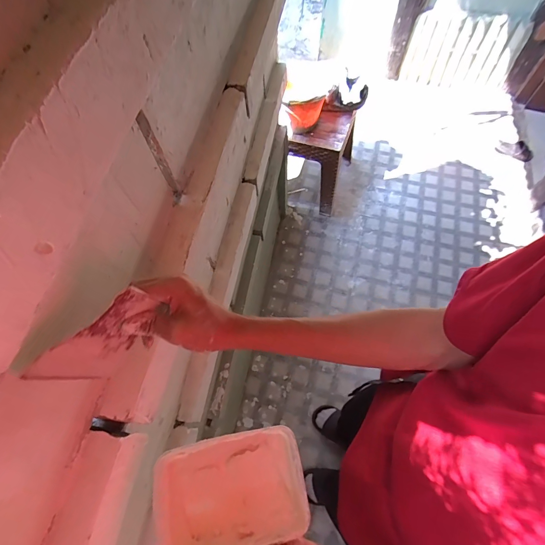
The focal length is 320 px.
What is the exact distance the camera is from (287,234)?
1.766 metres

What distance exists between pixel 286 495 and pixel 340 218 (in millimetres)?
1543

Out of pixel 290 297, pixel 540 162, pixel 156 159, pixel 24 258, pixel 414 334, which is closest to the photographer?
pixel 24 258

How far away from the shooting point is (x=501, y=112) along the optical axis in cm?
200.6

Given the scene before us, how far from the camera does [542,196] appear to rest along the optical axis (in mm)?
1534

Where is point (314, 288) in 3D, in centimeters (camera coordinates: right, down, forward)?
(21.0, 7.9, 162.9)

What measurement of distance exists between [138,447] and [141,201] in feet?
1.021

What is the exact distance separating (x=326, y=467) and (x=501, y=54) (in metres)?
2.178

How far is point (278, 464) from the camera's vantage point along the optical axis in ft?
1.355

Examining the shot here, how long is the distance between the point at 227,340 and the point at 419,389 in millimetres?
258

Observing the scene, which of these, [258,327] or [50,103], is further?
[258,327]

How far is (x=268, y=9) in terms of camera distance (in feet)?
2.280

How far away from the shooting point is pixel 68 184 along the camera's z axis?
234 millimetres

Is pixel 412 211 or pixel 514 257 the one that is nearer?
pixel 514 257

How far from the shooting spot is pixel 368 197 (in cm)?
184.8

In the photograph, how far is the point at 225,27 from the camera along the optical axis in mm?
562

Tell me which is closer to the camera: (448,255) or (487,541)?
(487,541)

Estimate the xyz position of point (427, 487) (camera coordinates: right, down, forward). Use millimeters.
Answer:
(154, 214, 321)

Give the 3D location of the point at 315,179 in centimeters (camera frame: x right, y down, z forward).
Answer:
(24.2, -52.6, 181.5)

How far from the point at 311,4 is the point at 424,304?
223.6cm

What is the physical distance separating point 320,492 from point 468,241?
1384 mm

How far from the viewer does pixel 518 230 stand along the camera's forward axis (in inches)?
64.68

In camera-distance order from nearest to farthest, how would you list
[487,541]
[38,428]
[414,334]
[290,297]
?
[487,541] < [38,428] < [414,334] < [290,297]
